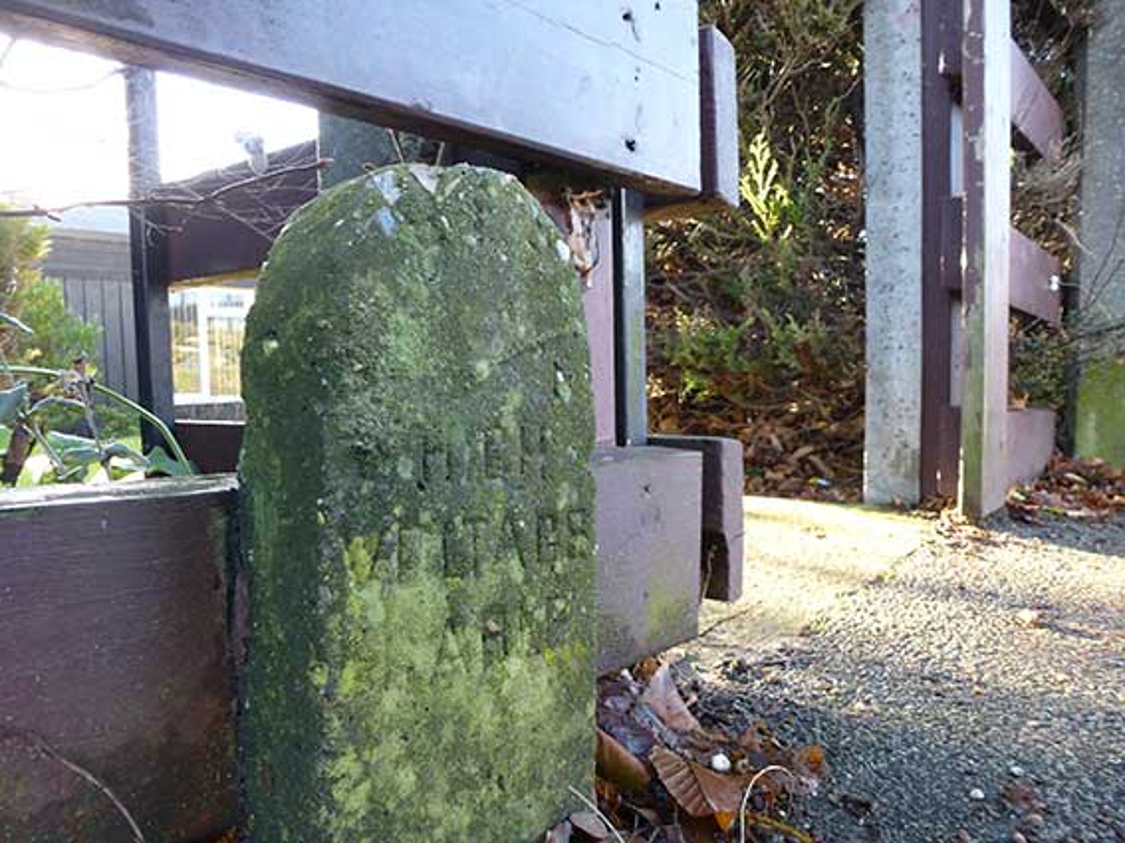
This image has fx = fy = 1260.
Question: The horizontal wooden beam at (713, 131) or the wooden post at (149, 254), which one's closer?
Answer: the horizontal wooden beam

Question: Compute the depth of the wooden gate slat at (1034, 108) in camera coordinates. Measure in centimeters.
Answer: around 185.7 centimetres

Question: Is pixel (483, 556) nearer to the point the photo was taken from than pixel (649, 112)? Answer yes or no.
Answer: yes

